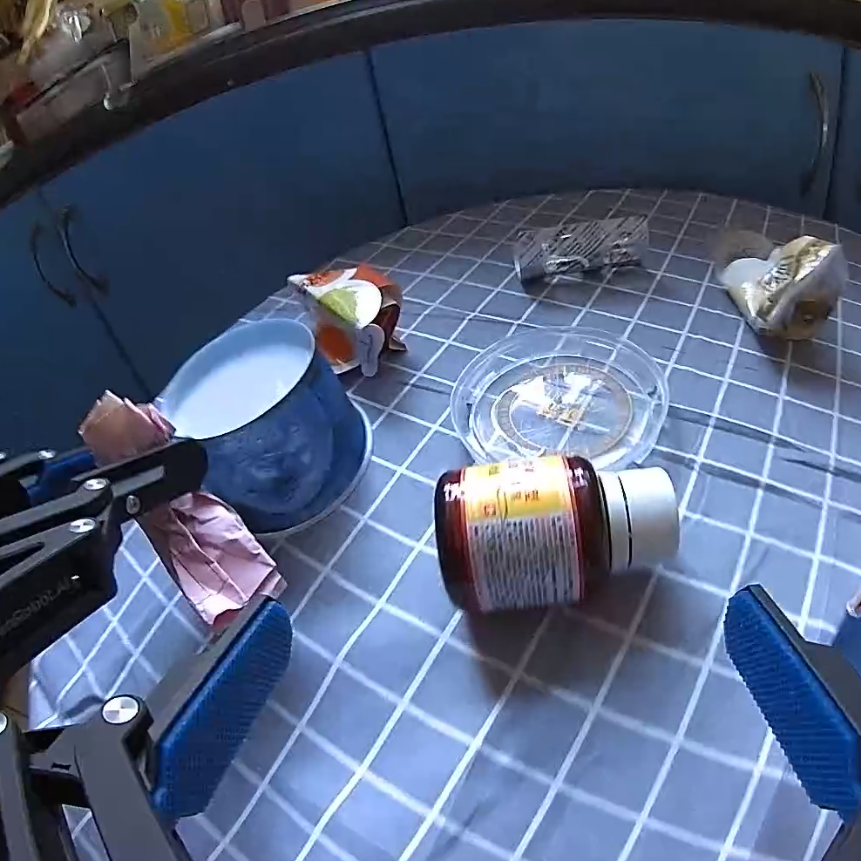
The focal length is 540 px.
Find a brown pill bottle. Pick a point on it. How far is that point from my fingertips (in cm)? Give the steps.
Where the fingertips would meet: at (511, 590), depth: about 12.9 cm
Brown pill bottle: at (544, 538), depth: about 14.1 cm
Forward = object depth - fingertip depth = 14.1 - 12.9 = 1.2 cm
Right of the fingertips: about 0.9 cm
Down from the fingertips: about -1.1 cm
Total distance = sqrt(forward^2 + right^2 + down^2) = sqrt(1.2^2 + 0.9^2 + (-1.1)^2) = 1.9 cm
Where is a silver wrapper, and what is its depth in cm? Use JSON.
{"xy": [579, 247], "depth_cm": 27.4}
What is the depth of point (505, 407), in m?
0.230
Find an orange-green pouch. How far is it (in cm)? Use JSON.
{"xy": [352, 316], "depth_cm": 23.3}
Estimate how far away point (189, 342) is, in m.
0.495
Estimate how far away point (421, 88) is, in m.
0.328
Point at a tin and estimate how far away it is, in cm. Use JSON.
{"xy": [274, 443], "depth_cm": 17.8}
